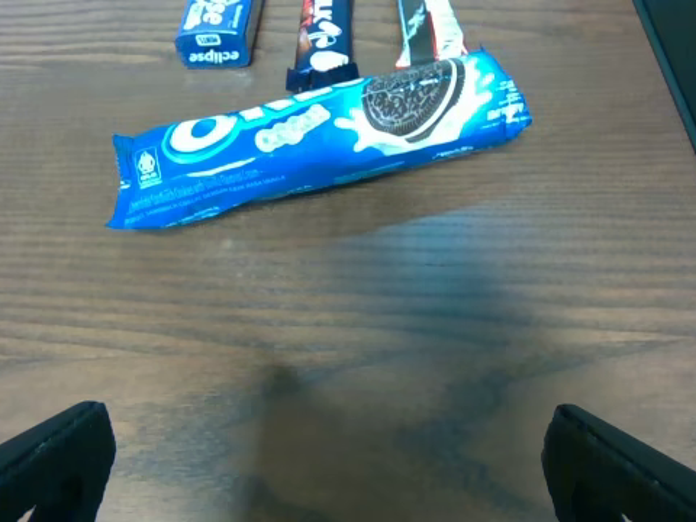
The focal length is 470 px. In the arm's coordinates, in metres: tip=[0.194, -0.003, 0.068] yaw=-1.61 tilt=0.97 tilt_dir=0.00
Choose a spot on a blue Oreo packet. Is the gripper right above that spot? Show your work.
Blue Oreo packet: at (351, 131)
Spot straight below the gripper: (334, 470)
Error right in the picture ~ 0.009 m
Error up in the picture ~ 0.123 m
Picture right, in the arm's axes = (cos(yaw), sin(yaw)) = (cos(-1.61), sin(-1.61)) = (-0.039, -0.999)
Picture up, in the arm's axes = (-sin(yaw), cos(yaw)) = (0.999, -0.039)
Move = error right * picture right + error up * picture up = 0.009 * (-0.039, -0.999) + 0.123 * (0.999, -0.039) = (0.123, -0.014) m
Target = tip + move = (0.194, -0.003) + (0.123, -0.014) = (0.317, -0.017) m
Distance to move = sqrt(0.123**2 + (-0.014)**2) = 0.124 m
Lined up (within 0.02 m)? 0.124 >= 0.02, so no
